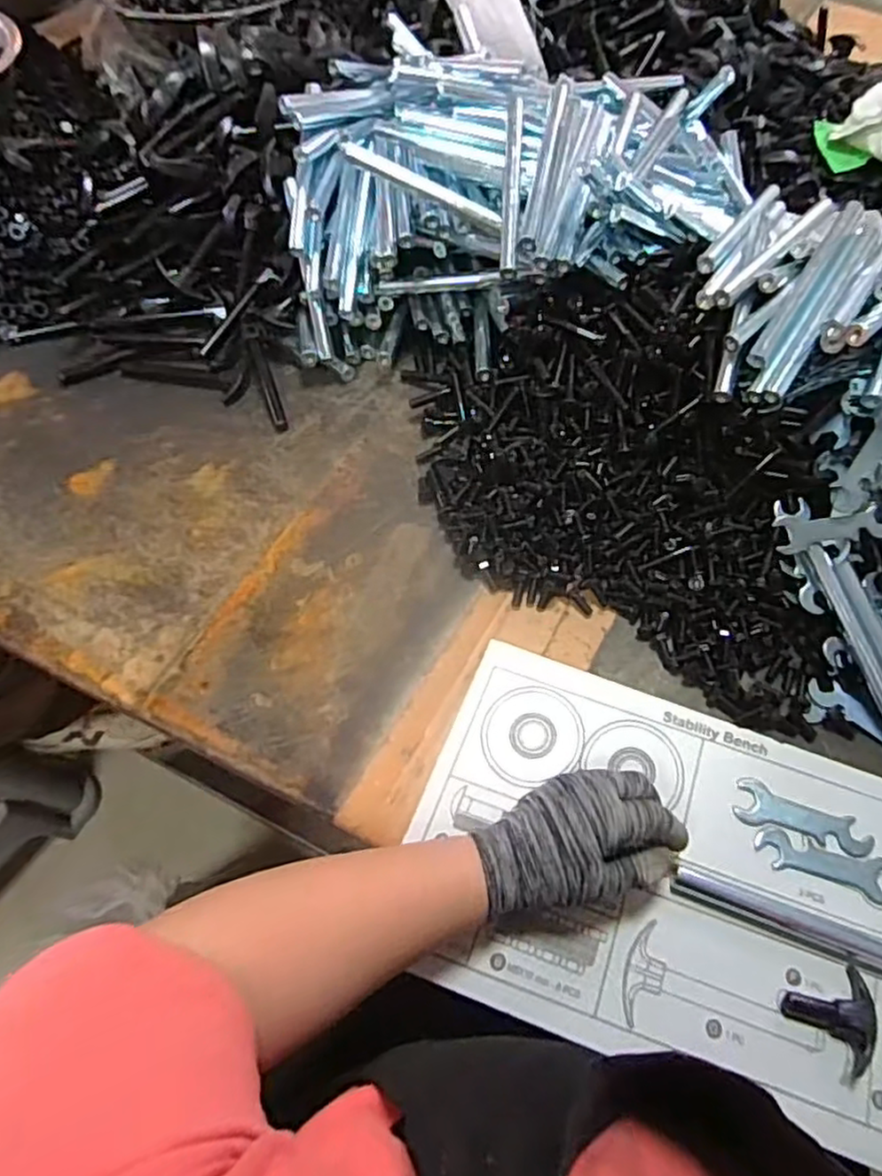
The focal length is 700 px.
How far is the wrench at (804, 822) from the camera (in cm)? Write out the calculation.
Opposite edges: (739, 789), (874, 842)
Actual size across the line of sight ≈ 10.0 cm
Size in the image = √((874 − 739)² + (842 − 789)²) = 145 px
Depth = focal length × actual size / size in the image = 700 × 10.0 / 145 = 48.3 cm
